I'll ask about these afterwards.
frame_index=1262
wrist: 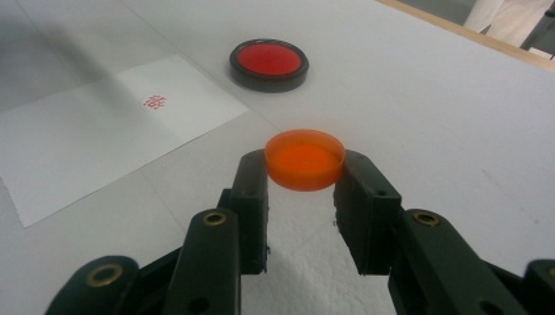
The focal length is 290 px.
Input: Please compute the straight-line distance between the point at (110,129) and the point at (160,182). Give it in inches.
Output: 2.4 inches.
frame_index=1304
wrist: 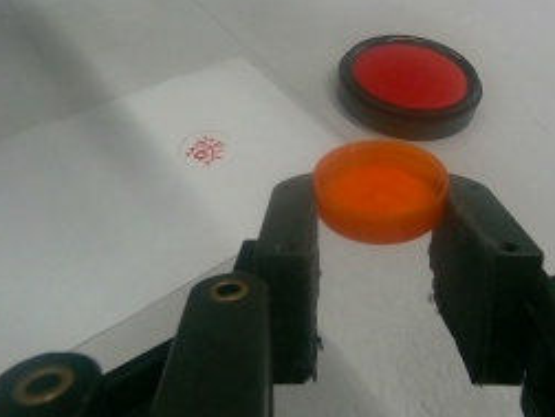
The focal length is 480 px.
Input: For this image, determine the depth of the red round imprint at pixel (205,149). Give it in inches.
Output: 8.1 inches.
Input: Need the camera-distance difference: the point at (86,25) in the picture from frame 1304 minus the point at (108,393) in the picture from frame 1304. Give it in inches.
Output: 7.9 inches.
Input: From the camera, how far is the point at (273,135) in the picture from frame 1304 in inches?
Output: 8.3 inches.
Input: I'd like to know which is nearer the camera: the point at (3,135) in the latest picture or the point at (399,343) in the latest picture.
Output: The point at (399,343) in the latest picture.
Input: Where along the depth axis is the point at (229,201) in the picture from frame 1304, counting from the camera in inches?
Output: 7.3 inches.
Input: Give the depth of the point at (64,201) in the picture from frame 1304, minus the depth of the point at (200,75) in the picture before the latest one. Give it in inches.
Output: -2.2 inches.
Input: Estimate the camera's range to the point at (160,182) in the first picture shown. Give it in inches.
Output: 6.5 inches.
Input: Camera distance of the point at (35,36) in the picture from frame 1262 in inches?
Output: 10.3 inches.
